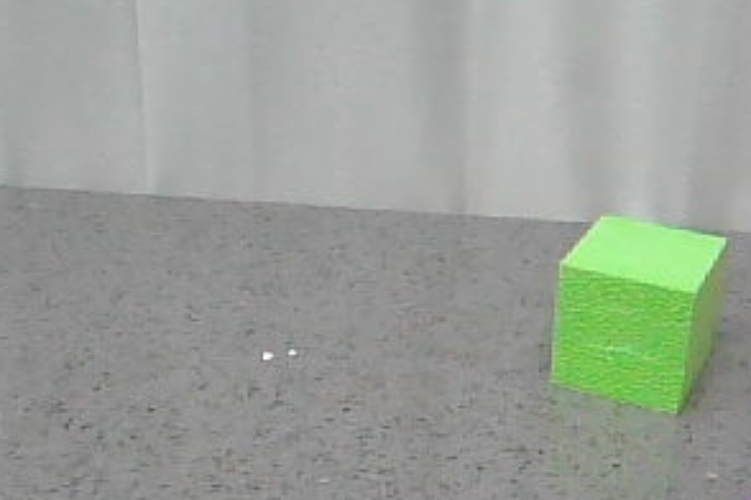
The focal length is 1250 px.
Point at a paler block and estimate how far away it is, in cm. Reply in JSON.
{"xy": [642, 286], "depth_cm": 52.0}
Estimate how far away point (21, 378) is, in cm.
54.4
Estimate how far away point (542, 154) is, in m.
0.715
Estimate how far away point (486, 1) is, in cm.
67.7
